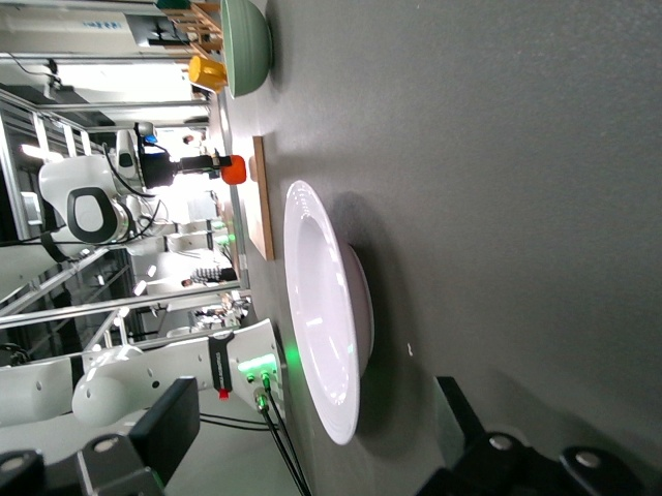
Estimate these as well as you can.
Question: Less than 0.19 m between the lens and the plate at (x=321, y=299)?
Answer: nope

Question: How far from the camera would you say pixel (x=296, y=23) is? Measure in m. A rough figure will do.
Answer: 0.40 m

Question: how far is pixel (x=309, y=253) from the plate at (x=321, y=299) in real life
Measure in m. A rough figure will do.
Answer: 0.05 m

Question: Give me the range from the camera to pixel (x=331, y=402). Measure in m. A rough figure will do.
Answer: 0.33 m

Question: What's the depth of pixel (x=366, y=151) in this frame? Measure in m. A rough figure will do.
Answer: 0.27 m

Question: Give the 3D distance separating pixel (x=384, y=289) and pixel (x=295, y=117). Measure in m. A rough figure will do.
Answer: 0.27 m

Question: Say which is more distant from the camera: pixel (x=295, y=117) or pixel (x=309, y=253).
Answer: pixel (x=295, y=117)

